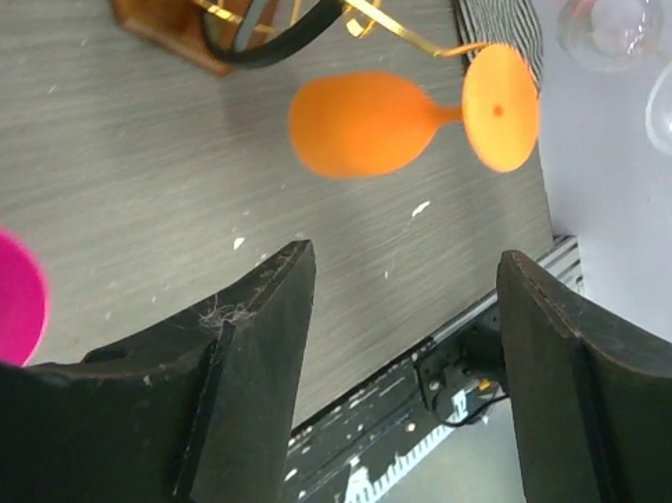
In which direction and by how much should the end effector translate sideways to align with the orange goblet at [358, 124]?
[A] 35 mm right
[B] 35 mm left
B
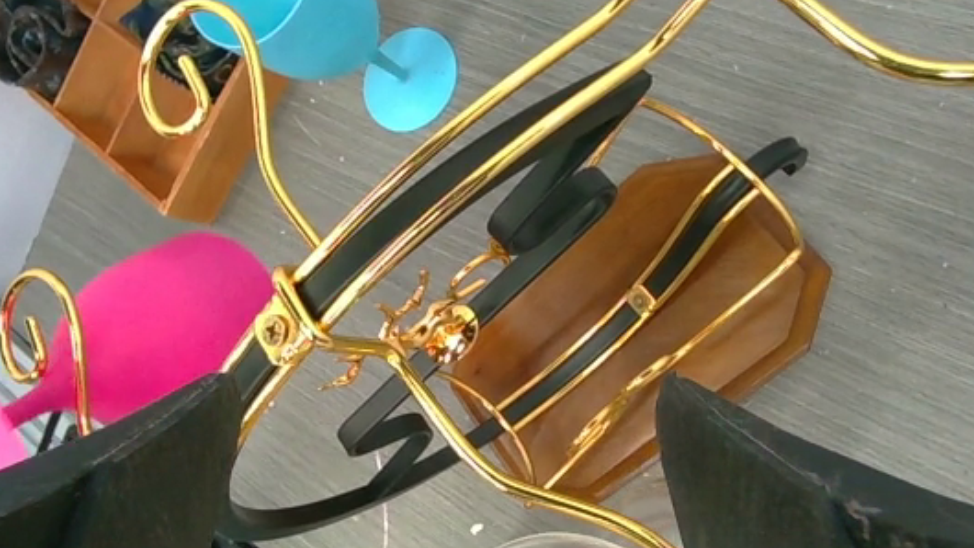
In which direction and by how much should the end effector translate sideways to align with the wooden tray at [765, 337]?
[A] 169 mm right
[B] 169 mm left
A
